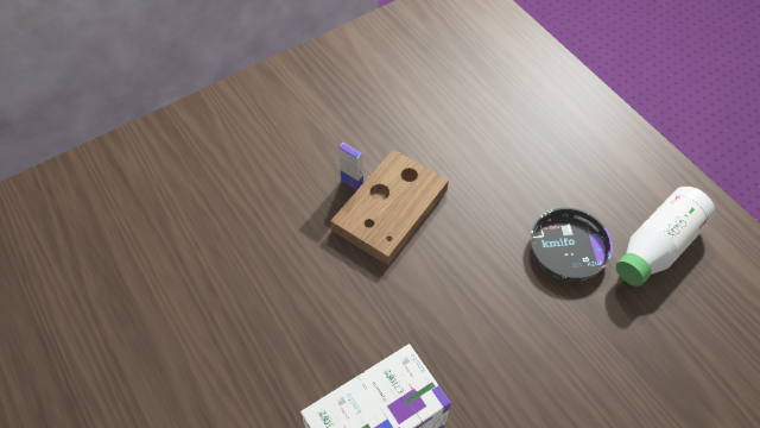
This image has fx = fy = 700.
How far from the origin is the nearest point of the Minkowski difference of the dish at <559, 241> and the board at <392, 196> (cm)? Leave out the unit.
10
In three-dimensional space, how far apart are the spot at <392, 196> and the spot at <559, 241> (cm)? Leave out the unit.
17
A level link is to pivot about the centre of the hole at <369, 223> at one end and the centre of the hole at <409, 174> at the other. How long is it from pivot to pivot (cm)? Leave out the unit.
7
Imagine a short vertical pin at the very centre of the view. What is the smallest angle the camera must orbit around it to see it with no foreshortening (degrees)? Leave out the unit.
58
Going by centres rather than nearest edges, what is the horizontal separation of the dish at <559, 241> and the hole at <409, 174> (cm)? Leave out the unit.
18
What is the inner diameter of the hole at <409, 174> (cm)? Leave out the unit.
2
